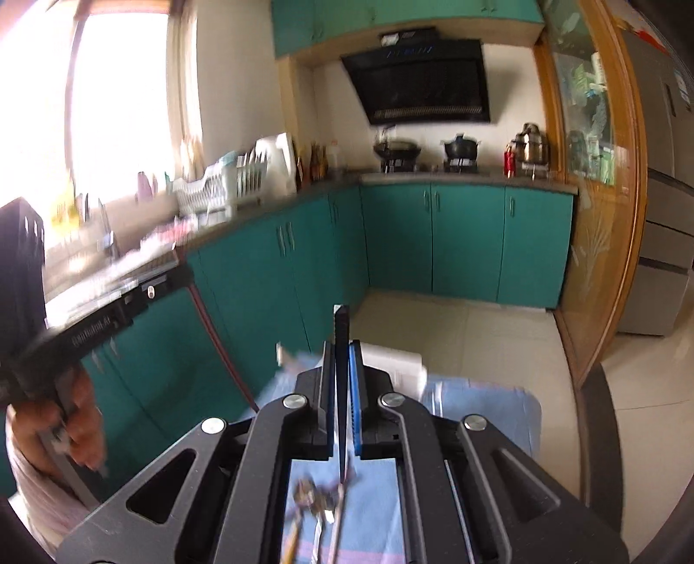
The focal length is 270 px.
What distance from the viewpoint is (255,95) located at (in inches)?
52.10

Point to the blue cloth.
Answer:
(486,412)

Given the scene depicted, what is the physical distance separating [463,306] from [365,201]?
88.7 cm

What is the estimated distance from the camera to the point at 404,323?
4.869 feet

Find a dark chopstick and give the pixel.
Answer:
[342, 391]

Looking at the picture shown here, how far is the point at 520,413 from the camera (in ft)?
1.192

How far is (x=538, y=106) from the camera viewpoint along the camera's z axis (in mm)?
1166

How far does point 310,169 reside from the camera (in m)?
1.701

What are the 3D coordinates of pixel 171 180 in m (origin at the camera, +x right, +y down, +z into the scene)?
(-0.862, -0.508, 1.067)

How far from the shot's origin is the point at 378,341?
1.377 metres

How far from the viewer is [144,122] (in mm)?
855

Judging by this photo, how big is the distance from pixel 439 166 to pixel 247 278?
4.591 feet

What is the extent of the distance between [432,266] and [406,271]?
0.563 feet

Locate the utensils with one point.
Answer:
[319, 508]

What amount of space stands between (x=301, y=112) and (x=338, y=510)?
208.4 centimetres

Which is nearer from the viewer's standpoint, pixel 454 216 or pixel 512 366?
pixel 512 366

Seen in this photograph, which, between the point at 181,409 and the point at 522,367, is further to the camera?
the point at 522,367

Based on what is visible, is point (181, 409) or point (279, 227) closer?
point (181, 409)

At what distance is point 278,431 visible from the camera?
2.51 inches

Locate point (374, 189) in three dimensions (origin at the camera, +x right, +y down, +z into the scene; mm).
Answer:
(183, -541, 1497)
